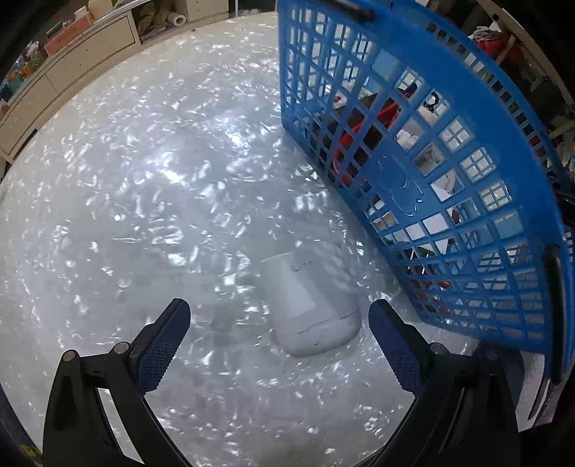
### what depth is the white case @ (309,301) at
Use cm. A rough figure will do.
Approx. 11 cm.

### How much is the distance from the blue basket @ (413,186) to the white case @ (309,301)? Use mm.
Approx. 77 mm.

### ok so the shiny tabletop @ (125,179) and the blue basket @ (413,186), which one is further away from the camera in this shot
The shiny tabletop.

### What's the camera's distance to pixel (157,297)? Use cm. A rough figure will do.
Approx. 14 cm.

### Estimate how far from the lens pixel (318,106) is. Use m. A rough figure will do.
Approx. 0.11 m.

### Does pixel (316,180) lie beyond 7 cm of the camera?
Yes.

